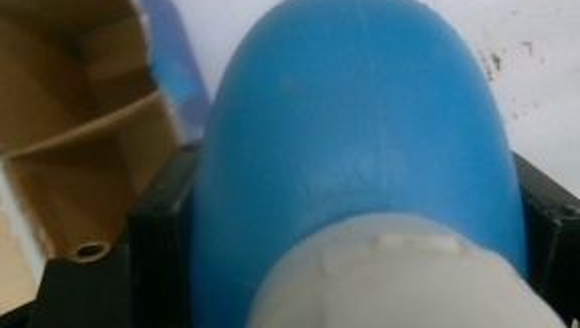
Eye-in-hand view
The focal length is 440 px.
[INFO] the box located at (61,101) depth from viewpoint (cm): 33
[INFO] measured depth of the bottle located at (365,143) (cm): 7
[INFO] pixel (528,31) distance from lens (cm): 40
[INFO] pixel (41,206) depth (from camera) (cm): 26
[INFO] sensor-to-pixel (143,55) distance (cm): 39
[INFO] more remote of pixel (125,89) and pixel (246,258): pixel (125,89)
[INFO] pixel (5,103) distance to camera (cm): 26
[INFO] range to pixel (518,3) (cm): 40
